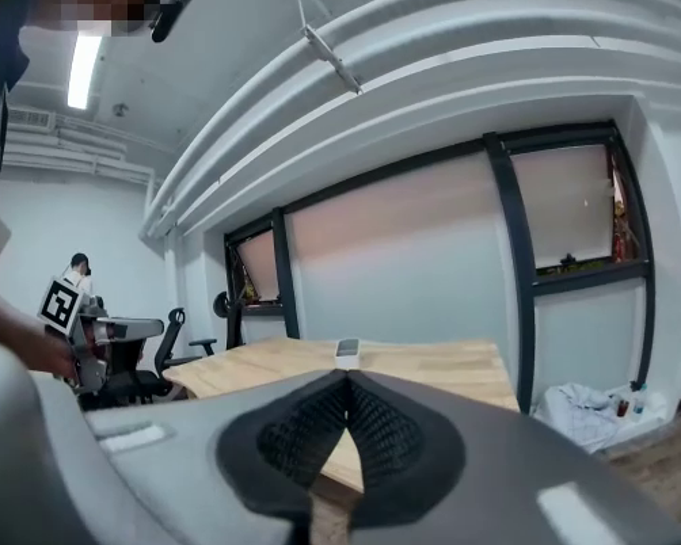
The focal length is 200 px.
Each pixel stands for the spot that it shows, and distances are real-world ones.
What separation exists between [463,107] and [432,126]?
191mm

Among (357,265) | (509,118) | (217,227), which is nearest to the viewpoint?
(509,118)

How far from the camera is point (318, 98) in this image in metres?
0.857

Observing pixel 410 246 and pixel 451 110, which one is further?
pixel 410 246

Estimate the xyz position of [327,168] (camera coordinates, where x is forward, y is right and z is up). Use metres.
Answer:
(1.237, -0.087, 0.673)

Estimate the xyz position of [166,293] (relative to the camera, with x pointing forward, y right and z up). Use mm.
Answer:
(2163, -2224, -274)

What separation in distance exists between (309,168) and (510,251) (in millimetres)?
1341

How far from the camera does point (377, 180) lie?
1.350 meters

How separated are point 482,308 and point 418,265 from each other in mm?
483

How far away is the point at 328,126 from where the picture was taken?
1.097 m

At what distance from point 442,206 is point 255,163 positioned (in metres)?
1.342

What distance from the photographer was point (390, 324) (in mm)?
1374

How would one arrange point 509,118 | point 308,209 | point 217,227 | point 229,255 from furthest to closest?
point 229,255
point 217,227
point 308,209
point 509,118

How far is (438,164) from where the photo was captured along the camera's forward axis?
3.759ft

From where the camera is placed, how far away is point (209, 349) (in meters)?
1.585

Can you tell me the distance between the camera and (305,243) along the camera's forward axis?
1692 millimetres

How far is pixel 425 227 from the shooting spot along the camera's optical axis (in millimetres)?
1223

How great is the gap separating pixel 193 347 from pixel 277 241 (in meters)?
1.838

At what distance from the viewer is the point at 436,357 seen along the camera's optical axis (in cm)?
71.5

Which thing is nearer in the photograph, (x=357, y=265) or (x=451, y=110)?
(x=451, y=110)

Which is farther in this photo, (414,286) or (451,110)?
(414,286)

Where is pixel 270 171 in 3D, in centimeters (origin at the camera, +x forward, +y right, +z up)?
(146.3, -55.2, 79.0)

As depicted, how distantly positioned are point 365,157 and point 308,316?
1.301 meters
